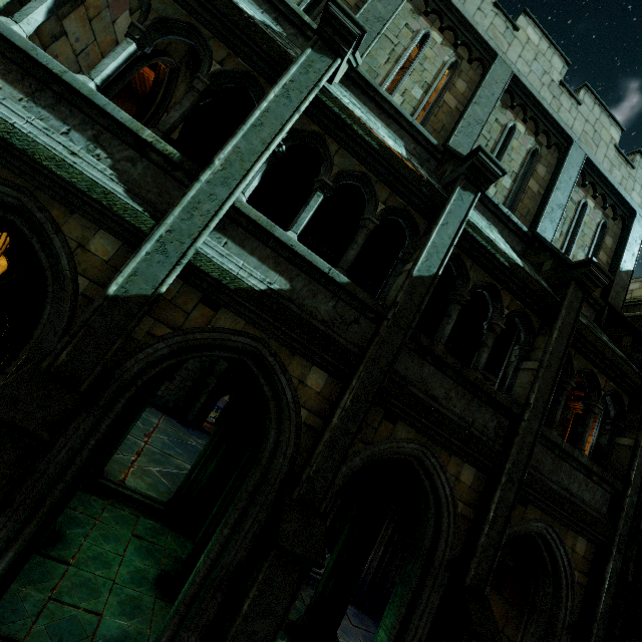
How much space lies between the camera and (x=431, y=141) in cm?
731

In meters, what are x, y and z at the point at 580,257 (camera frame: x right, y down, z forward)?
(7.34, -1.80, 9.09)

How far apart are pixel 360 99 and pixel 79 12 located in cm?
494

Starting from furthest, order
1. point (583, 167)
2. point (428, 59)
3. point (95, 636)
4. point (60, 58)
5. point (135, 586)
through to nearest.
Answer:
point (583, 167), point (428, 59), point (135, 586), point (60, 58), point (95, 636)

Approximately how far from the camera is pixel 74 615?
4777 millimetres

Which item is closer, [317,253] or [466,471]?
[466,471]

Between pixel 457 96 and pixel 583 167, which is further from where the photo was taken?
pixel 583 167

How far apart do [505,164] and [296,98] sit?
639 centimetres

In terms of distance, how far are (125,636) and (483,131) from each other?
488 inches

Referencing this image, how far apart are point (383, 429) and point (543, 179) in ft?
27.9

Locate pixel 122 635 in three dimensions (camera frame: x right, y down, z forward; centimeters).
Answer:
(-301, 477, 487)

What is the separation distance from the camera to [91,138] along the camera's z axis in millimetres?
3926

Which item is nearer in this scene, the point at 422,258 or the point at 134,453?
the point at 422,258

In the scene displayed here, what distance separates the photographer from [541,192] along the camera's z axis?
8758 mm

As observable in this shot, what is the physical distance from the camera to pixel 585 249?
30.2ft

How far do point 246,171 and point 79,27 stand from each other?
3744mm

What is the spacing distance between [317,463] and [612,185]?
1176 cm

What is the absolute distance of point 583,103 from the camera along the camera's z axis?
943 cm

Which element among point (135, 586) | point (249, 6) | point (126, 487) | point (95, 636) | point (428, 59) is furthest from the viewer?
point (126, 487)

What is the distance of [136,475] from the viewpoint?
9547mm

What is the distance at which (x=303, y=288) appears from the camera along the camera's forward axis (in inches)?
185

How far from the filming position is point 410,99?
7.45 m

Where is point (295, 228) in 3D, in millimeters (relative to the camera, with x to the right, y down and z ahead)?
(-393, -1424, 4926)
